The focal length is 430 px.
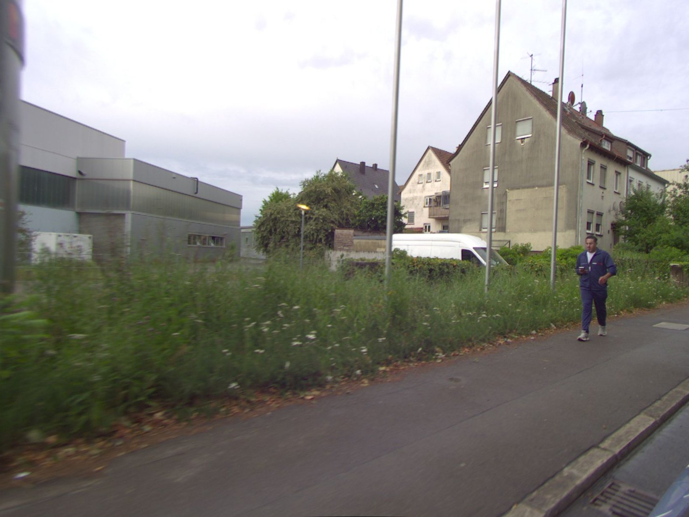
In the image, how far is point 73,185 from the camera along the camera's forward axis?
128ft

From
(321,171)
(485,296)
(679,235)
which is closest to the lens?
(485,296)

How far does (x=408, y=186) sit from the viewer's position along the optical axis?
47744 millimetres

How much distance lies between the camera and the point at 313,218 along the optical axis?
3332cm

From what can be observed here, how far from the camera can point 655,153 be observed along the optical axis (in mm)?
33029

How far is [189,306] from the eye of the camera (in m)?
5.12

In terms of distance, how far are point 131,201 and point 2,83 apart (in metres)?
40.0

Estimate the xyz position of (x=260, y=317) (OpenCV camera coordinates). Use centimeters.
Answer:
(-114, 77, 587)

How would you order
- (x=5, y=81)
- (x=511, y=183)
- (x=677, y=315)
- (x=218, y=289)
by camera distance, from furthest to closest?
(x=511, y=183) > (x=677, y=315) > (x=218, y=289) > (x=5, y=81)

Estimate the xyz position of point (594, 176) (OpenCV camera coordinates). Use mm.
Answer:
(14912, -4692, 24987)

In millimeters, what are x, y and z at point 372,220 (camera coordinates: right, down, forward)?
(2230, -2863, 33542)

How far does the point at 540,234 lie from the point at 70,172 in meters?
38.9

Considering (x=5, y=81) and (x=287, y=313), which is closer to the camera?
(x=5, y=81)

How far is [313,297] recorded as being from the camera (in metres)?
5.96

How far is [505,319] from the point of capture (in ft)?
23.3

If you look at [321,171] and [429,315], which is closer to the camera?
[429,315]

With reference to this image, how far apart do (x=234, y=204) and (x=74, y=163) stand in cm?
2247

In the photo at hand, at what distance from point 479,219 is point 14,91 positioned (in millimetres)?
28151

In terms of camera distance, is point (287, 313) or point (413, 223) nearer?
point (287, 313)

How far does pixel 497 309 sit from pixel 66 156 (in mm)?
41929

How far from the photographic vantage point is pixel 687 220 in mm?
22263

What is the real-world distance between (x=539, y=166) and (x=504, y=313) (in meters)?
22.0

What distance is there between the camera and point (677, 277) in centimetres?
1539
